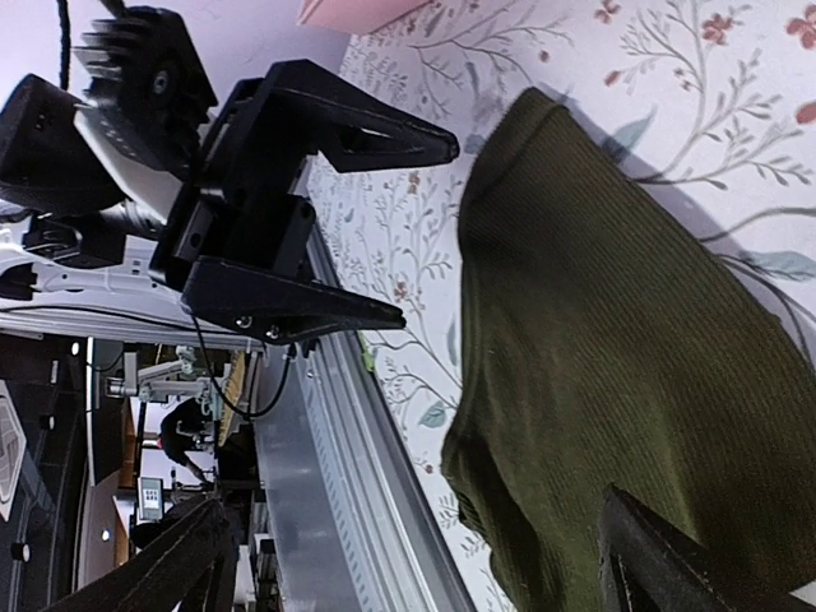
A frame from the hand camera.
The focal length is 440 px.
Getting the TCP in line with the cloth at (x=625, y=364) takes 7 centimeters to the right and 1 centimeter up.
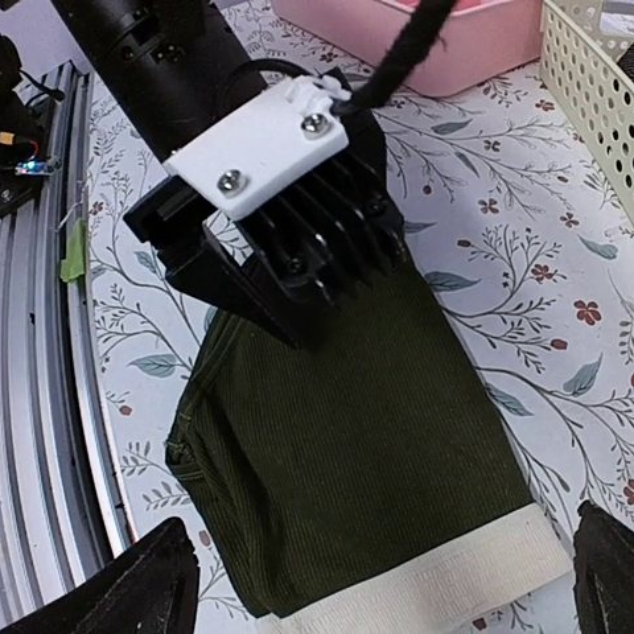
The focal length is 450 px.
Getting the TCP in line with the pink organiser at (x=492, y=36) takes 9 centimeters to the right and 16 centimeters up.
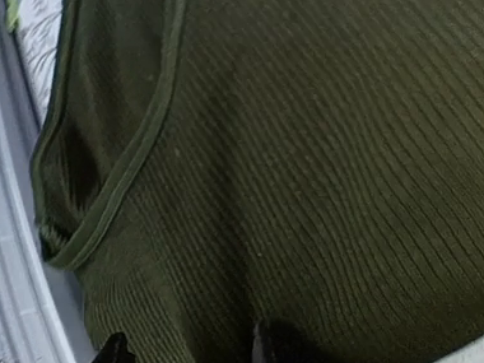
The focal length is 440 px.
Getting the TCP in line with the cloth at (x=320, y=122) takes 3 centimeters to the right and 5 centimeters up.
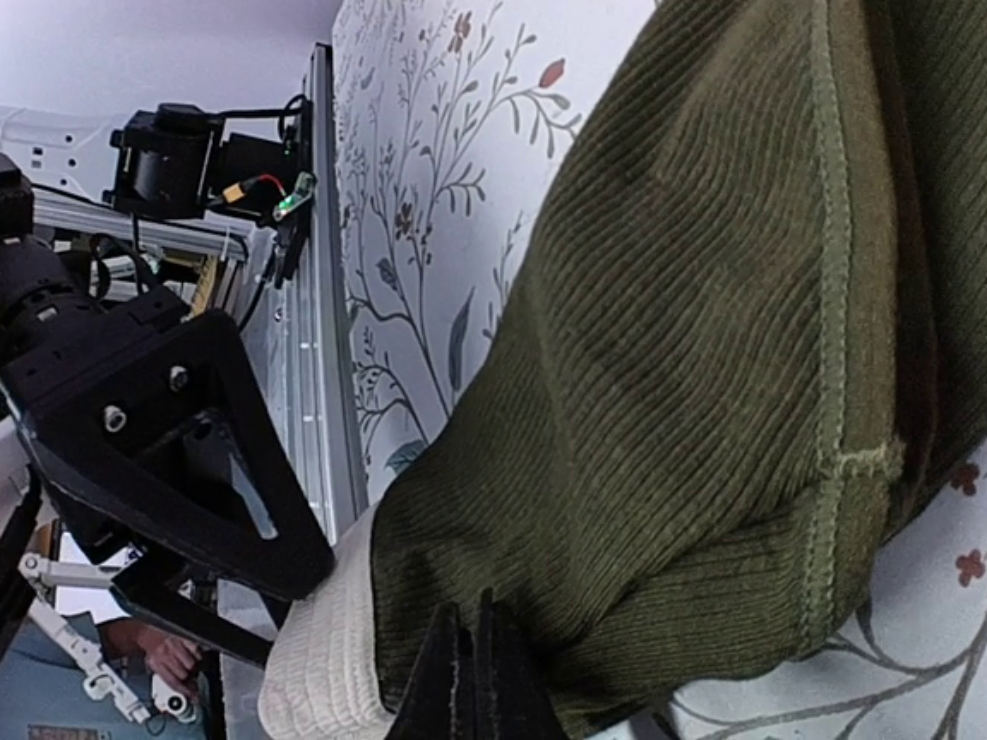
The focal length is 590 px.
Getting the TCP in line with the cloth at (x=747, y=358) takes 3 centimeters to the right and 6 centimeters up.
